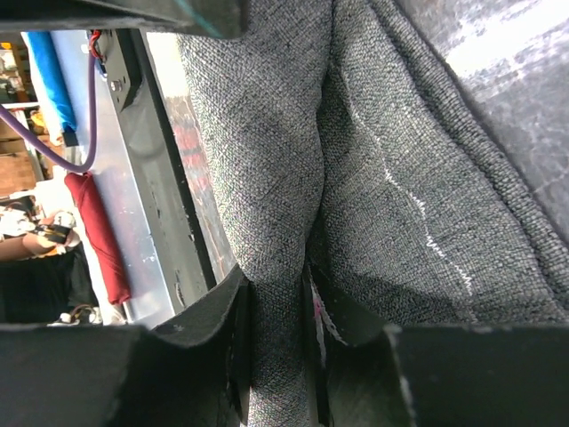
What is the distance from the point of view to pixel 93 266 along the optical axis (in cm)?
66.5

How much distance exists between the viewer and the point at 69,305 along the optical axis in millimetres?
890

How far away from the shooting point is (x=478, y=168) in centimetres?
8.4

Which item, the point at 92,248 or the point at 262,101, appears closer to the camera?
the point at 262,101

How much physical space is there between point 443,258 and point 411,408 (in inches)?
2.62

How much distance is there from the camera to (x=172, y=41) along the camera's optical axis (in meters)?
0.215

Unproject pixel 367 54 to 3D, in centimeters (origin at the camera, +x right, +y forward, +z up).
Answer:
(2.4, 9.8, 4.5)

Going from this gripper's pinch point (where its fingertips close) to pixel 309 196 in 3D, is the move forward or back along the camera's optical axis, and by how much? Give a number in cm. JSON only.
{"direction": "back", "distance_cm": 3.3}

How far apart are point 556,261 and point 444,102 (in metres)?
0.045

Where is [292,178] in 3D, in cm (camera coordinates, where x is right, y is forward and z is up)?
(0.3, 10.9, 1.1)

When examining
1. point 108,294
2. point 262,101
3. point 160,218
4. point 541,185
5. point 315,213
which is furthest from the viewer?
point 108,294

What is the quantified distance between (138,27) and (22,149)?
3.481 metres

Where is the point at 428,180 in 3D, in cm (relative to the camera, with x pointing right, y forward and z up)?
(3.9, 9.2, 0.9)

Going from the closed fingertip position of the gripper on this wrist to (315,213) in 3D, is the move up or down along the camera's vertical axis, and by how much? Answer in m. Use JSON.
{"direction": "up", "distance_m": 0.021}

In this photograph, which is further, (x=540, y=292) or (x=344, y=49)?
(x=344, y=49)

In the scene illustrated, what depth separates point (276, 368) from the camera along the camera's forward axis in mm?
116

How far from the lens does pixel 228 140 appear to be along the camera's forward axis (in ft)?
0.339

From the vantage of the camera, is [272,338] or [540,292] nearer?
[540,292]

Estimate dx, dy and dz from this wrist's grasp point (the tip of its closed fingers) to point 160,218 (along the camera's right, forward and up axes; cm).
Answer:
(-11.2, 17.4, 1.7)

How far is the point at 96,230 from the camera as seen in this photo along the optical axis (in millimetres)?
605

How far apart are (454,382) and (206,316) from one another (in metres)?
0.064

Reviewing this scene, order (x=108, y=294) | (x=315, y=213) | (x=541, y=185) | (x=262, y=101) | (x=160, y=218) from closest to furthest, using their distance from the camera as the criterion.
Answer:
1. (x=541, y=185)
2. (x=262, y=101)
3. (x=315, y=213)
4. (x=160, y=218)
5. (x=108, y=294)

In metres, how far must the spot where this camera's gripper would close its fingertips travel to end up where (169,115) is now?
0.158

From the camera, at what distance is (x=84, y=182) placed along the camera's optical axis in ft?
2.058

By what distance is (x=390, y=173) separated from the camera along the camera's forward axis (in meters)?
0.102

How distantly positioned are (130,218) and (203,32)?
40.6 centimetres

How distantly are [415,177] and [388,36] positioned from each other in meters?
0.039
